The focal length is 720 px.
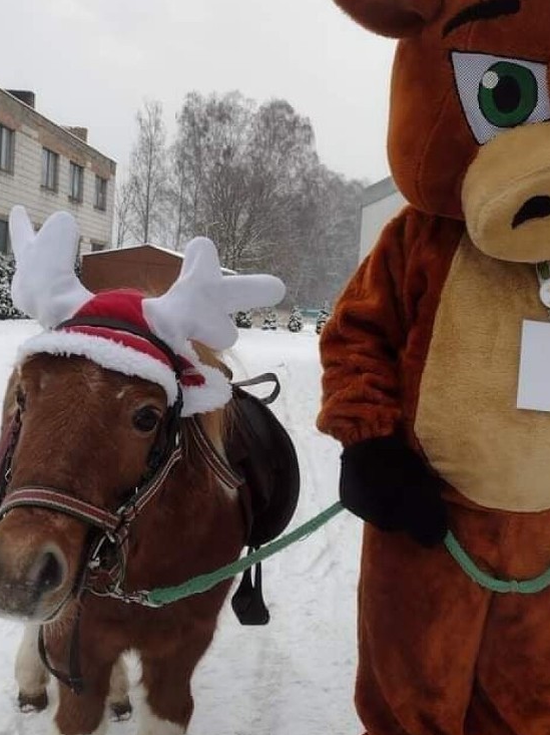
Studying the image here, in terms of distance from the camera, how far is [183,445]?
188 cm

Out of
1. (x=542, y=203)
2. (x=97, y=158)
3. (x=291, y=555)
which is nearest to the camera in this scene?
(x=542, y=203)

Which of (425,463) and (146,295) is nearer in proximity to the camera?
(425,463)

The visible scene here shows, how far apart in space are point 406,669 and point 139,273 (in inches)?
82.0

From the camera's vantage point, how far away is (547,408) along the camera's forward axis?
158 centimetres

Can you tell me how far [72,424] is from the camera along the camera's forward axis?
58.8 inches

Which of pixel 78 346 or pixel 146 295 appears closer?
pixel 78 346

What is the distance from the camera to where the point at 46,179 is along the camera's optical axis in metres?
29.6

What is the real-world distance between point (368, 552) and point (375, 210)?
18277 millimetres

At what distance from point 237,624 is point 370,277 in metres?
2.20

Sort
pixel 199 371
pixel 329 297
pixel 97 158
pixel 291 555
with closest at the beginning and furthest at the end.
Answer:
pixel 199 371 < pixel 291 555 < pixel 97 158 < pixel 329 297

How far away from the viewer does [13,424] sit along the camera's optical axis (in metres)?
1.71

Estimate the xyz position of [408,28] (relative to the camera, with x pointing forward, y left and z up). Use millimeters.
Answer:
(1616, -300, 757)

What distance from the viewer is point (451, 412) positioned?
1.64m

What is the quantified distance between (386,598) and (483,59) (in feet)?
4.20

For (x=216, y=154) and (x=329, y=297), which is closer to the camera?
(x=216, y=154)

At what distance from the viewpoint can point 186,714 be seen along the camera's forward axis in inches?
83.5

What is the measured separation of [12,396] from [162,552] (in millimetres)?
568

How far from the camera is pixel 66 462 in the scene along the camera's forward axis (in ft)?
4.77

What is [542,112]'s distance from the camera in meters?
1.50

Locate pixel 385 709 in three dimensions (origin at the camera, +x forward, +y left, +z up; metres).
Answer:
(1.83, -0.29, -0.89)

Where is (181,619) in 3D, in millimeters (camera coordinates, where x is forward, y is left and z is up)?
(1964, 255, -692)

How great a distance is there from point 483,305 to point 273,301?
1.98 feet
